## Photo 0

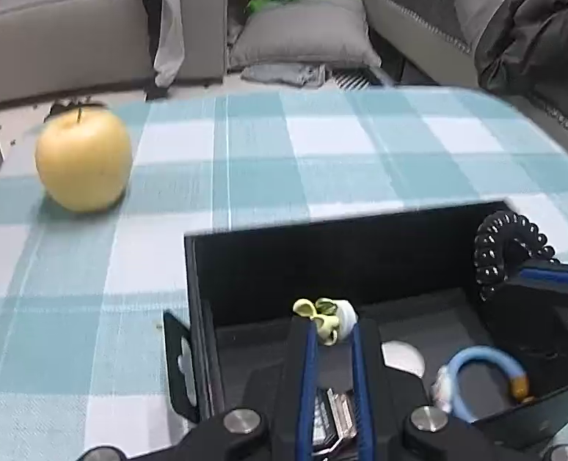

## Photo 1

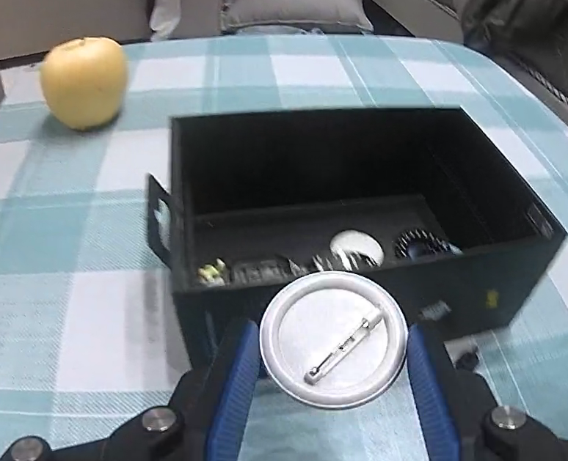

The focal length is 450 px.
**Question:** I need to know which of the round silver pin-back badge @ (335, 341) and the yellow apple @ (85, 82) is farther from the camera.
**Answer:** The yellow apple.

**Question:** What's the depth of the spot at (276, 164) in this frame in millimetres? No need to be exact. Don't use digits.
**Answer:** Two hundred sixty millimetres.

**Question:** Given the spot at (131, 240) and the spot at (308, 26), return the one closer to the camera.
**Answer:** The spot at (131, 240).

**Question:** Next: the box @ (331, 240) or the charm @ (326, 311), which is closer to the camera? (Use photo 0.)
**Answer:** The charm.

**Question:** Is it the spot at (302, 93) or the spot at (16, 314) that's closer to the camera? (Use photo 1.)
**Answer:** The spot at (16, 314).

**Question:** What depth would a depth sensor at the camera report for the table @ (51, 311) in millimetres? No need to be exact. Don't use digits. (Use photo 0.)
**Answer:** Two hundred fifty-two millimetres.

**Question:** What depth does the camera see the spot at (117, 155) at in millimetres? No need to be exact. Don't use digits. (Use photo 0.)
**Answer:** Three hundred one millimetres.

